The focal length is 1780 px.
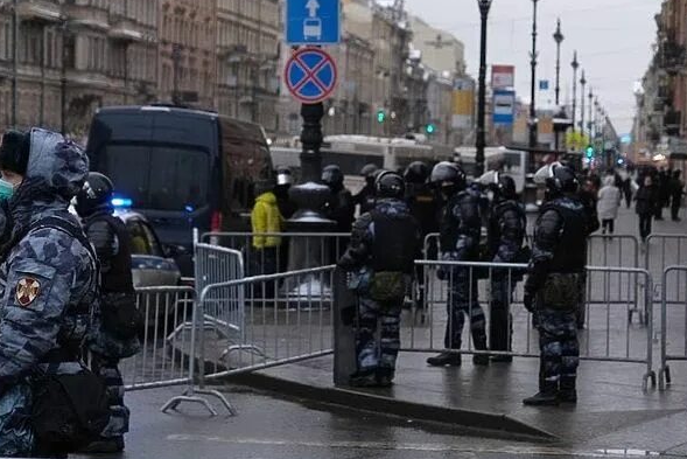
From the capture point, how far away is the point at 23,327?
6293 mm

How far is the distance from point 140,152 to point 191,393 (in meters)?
13.4

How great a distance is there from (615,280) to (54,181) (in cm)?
1055

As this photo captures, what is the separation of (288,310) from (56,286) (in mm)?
8986

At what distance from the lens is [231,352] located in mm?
14785

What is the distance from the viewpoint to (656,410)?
13321 mm

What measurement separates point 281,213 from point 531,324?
9596 mm

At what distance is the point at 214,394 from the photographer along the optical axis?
13.7 meters

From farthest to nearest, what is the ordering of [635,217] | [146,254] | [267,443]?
[635,217] > [146,254] > [267,443]

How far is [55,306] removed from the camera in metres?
6.37

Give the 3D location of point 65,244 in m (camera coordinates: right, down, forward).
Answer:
(-1.01, 0.05, 6.46)

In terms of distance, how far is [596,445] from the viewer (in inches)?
469

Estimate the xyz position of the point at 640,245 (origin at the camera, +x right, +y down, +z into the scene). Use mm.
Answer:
(4023, 221, 24166)

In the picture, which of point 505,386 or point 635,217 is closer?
point 505,386

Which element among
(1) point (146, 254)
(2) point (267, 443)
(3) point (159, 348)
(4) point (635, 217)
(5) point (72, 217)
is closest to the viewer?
(5) point (72, 217)

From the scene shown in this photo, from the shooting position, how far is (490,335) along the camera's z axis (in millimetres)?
16335

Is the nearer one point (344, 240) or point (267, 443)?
point (267, 443)

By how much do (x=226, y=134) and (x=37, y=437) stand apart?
843 inches

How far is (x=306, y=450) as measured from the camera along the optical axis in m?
11.7

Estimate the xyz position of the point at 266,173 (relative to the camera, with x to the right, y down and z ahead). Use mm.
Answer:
(-1423, -1035, 32982)

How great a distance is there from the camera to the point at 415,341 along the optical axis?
1608 centimetres

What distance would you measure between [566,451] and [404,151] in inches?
2479
